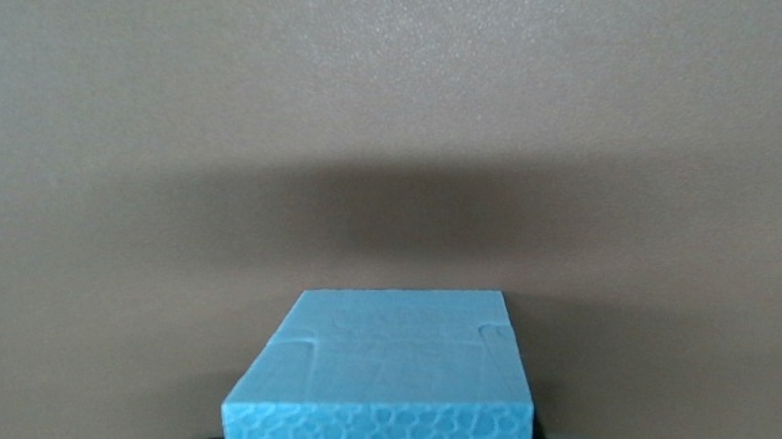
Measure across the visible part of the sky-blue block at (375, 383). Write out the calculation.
Real size ≈ 6.0 cm
Edge pixels: (235, 388), (525, 378)
Size in pixels = √((525 - 235)² + (388 - 378)²) = 290 px
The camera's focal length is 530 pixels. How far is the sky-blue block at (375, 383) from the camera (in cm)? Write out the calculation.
Distance from the camera = focal length · real size / size in pixels = 530 · 6.0 / 290 = 11.0 cm
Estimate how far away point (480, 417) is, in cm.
10.3
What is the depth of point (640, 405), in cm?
16.0
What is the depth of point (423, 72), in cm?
14.1
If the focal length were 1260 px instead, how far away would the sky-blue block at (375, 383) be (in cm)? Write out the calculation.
Distance from the camera = focal length · real size / size in pixels = 1260 · 6.0 / 290 = 26.1 cm
